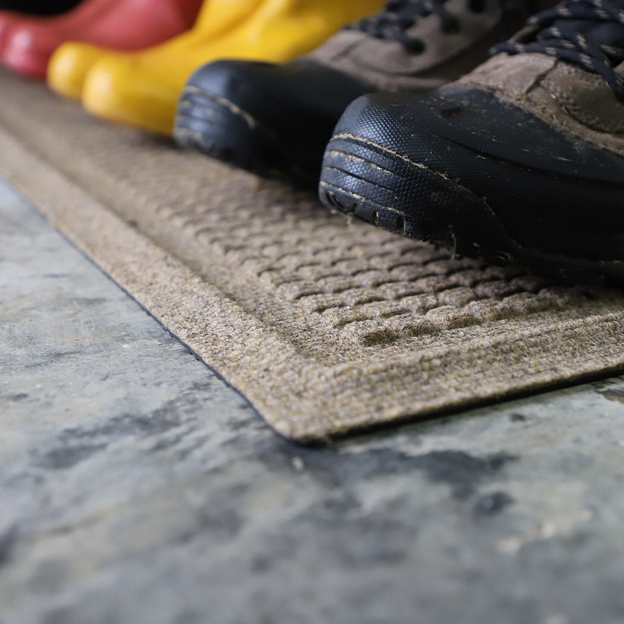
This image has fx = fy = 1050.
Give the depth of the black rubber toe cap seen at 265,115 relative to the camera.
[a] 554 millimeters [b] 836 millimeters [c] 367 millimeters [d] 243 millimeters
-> a
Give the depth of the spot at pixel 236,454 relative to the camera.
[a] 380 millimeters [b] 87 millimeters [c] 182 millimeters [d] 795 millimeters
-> a
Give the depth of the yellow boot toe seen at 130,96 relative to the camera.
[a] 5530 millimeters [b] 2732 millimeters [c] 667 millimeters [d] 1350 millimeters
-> c
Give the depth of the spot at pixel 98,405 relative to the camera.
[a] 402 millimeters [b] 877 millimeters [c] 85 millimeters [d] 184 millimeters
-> a
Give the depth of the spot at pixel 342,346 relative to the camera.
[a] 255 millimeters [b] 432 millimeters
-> b
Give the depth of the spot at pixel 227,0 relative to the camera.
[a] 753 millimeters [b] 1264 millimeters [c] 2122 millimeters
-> a
